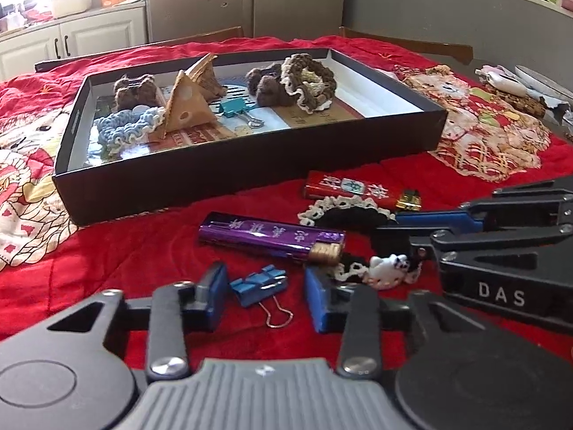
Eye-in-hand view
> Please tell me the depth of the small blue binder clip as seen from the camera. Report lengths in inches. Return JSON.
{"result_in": 6.1}
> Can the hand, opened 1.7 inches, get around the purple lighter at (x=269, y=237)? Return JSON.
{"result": true}
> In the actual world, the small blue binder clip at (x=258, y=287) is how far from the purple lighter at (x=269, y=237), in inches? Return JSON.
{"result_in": 1.1}
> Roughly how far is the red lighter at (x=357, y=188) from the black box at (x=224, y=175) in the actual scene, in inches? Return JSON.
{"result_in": 3.5}
